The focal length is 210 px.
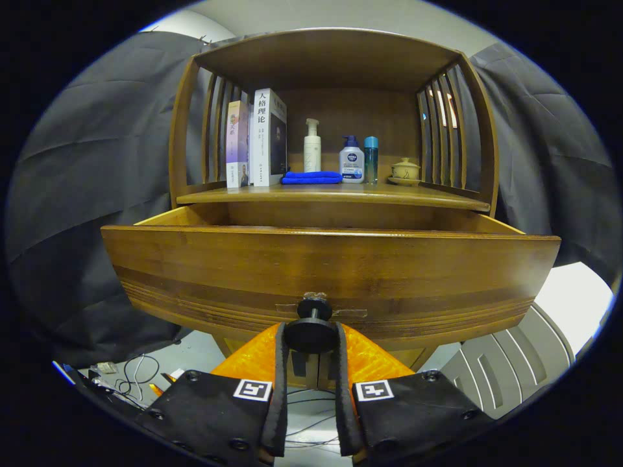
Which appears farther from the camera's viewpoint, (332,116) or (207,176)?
(332,116)

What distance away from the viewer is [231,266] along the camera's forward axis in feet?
0.54

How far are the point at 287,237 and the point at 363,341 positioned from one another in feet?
0.32

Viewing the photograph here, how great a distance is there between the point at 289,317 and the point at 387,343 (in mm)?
97

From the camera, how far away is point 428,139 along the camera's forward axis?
1.631 ft

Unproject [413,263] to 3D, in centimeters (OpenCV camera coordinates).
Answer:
(7.6, 2.5, 14.4)

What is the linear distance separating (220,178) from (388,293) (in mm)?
468

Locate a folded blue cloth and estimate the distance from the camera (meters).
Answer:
[311, 177], 0.465 meters

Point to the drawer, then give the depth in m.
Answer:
(330, 259), 0.153 m

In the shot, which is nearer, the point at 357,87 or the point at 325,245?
the point at 325,245

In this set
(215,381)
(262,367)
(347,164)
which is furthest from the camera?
(347,164)

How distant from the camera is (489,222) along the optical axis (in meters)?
0.23

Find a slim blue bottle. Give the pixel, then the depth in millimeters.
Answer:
(371, 159), 499 millimeters

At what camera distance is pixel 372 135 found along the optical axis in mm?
565

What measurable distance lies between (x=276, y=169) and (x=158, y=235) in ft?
1.18

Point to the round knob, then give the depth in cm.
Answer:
[311,332], 12.6 cm

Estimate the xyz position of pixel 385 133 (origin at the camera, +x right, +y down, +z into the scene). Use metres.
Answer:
(0.224, -0.353, 0.557)

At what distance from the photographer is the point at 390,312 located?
0.16 m

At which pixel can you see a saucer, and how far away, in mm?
(404, 181), 493 mm

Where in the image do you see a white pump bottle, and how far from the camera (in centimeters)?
(312, 146), 49.6 centimeters

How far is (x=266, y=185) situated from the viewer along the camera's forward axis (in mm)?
436

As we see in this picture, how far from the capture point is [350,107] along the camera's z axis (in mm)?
542

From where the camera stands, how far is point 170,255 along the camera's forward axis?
17.5 centimetres
